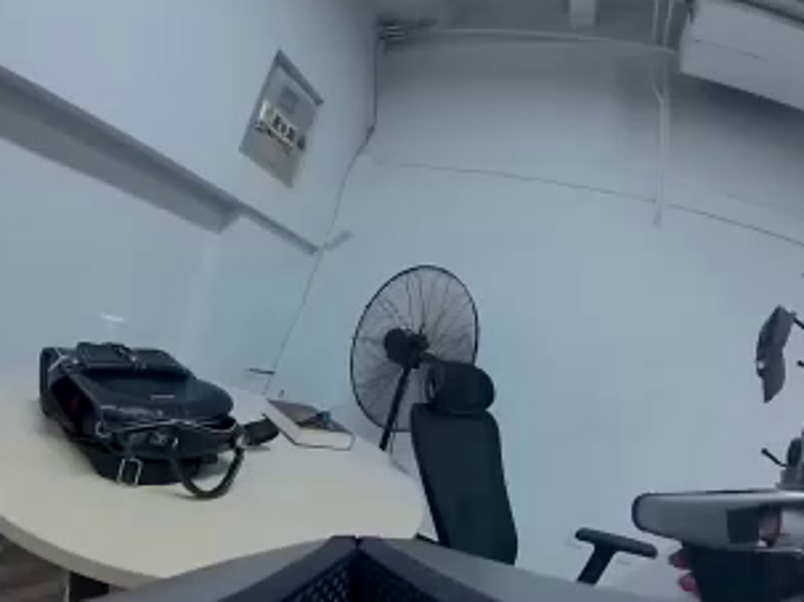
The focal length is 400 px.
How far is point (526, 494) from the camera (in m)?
1.76
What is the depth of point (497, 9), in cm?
196.5
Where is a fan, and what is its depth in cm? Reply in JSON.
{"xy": [417, 316], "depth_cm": 183.7}
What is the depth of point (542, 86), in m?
1.97
